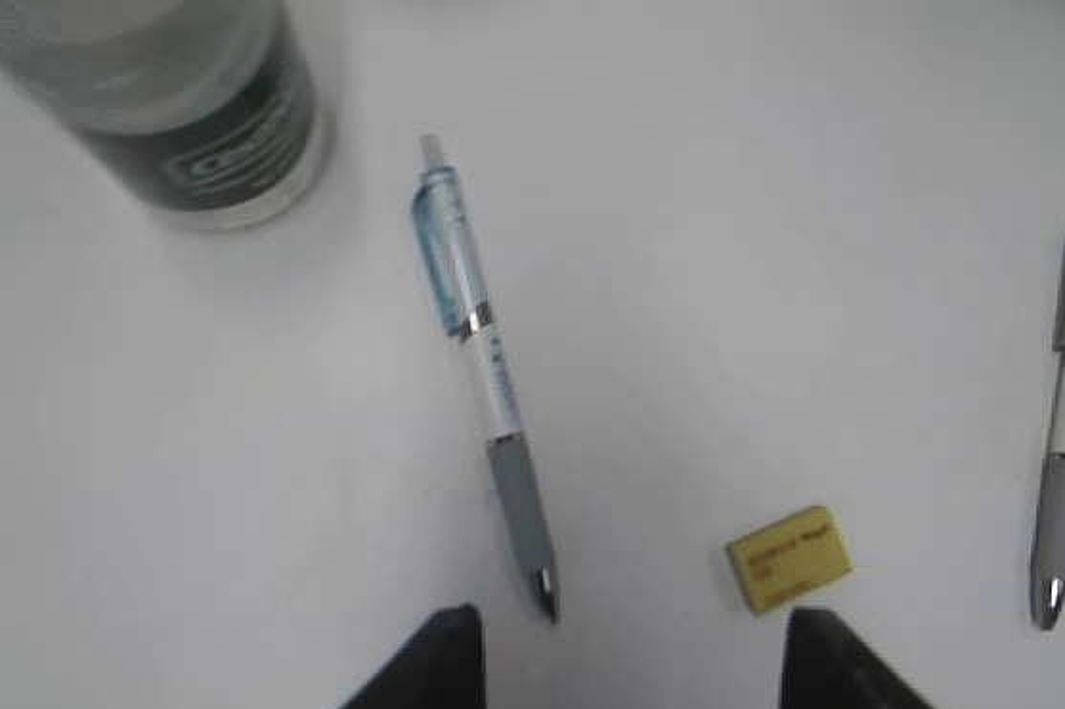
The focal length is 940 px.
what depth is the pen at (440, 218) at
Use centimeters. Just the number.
27.3

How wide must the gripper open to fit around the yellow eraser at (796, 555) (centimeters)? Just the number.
2.2

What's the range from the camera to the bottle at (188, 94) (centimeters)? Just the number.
19.9

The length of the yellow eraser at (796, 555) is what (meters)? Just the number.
0.033

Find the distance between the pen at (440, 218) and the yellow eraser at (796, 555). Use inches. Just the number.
5.6

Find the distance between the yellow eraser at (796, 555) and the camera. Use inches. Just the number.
10.9

